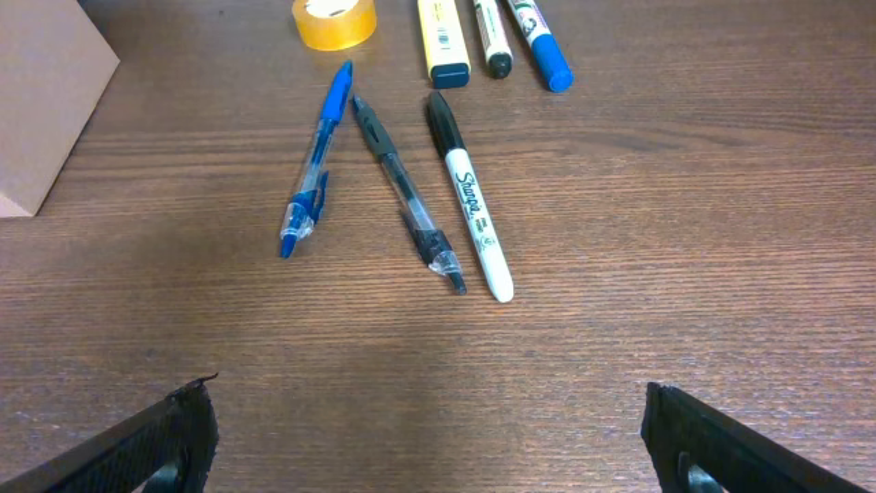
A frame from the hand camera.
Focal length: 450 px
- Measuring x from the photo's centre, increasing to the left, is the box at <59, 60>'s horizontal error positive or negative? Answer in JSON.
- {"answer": "positive"}
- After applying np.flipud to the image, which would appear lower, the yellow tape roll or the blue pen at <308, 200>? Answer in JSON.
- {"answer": "the yellow tape roll"}
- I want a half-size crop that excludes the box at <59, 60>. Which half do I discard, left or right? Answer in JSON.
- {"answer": "left"}
